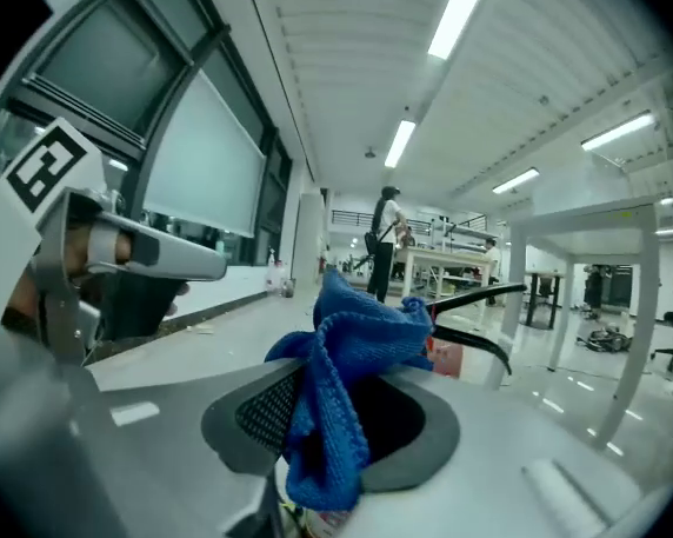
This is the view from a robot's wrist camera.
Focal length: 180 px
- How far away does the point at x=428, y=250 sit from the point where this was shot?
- 147 cm
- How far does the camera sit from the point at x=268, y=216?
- 265 cm
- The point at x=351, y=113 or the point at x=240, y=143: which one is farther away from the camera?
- The point at x=351, y=113
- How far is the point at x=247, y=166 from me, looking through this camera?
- 187 cm
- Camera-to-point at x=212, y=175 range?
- 135 cm
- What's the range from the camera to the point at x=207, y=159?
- 123 cm
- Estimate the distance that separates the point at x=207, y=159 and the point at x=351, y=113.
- 207 cm
